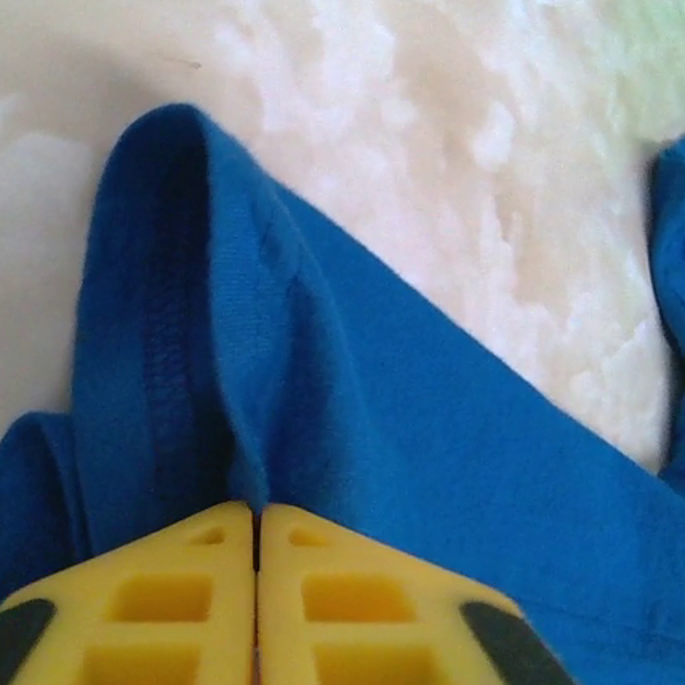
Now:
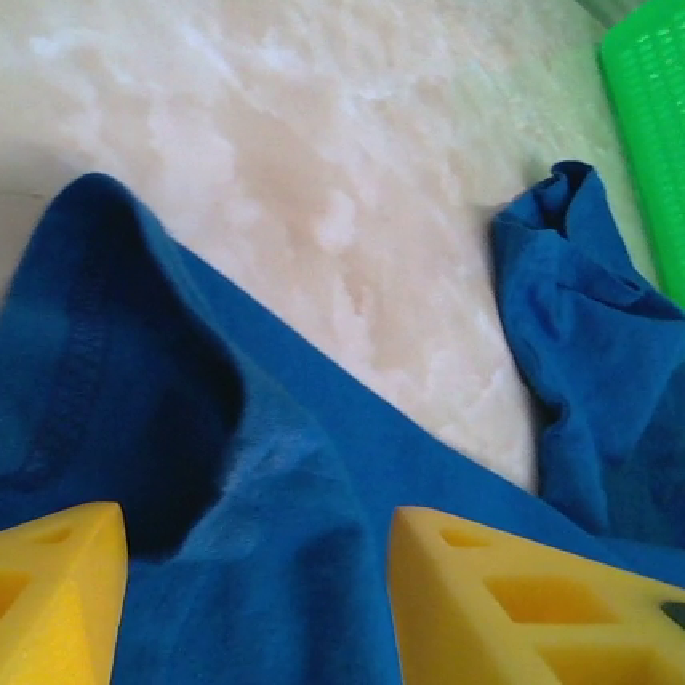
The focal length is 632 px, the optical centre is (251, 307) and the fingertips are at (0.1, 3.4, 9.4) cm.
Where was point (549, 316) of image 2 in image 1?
out of view
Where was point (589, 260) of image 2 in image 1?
out of view
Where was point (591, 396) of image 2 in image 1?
out of view
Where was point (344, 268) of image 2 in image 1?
[496, 188]
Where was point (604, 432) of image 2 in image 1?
out of view
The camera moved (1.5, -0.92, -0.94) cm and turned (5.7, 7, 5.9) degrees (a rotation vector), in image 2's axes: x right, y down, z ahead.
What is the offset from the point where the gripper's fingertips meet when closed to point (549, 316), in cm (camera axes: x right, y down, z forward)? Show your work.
Same point in image 1: out of view, so can't triangulate
Depth ≈ 26.6 cm
Right of the camera = (x − centre x) × depth ÷ focal length = (549 − 251) × 26.6 ÷ 632 = 12.5 cm
Down from the camera = (y − centre y) × depth ÷ focal length = (316 − 307) × 26.6 ÷ 632 = 0.4 cm
From the fingertips = (right, down, depth) − fingertips = (12.5, 0.4, 26.6) − (0.1, 3.4, 9.4) = (12.4, -3.0, 17.2) cm
Would the fingertips close on that exact spot? no
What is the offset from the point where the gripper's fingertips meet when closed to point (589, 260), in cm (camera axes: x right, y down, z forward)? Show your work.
Same point in image 1: out of view, so can't triangulate
Depth ≈ 28.7 cm
Right of the camera ≈ 15.5 cm
Down from the camera ≈ -2.2 cm
From the fingertips = (right, down, depth) − fingertips = (15.5, -2.2, 28.7) − (0.1, 3.4, 9.4) = (15.4, -5.6, 19.3) cm
Would the fingertips close on that exact spot? no
